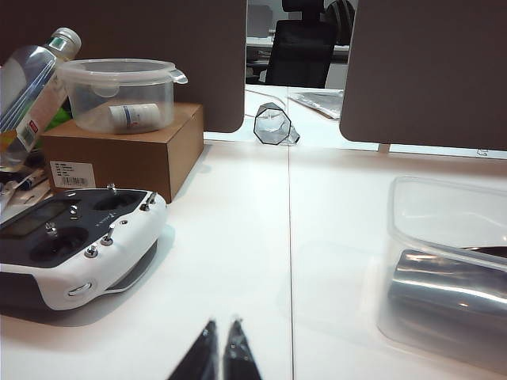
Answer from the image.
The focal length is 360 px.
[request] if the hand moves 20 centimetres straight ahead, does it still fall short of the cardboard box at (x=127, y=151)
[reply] Yes
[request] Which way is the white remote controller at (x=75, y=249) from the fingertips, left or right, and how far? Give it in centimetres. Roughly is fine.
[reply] 15 centimetres left
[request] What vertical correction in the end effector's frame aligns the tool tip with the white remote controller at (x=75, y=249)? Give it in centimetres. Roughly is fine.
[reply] 11 centimetres down
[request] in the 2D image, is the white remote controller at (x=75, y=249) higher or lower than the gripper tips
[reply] Higher
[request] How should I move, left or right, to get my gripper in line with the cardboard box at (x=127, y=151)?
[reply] Left
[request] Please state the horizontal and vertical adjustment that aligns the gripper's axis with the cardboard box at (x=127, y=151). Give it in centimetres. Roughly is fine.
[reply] 17 centimetres left, 10 centimetres down
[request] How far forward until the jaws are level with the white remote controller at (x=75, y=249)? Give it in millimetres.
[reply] Approximately 175 millimetres
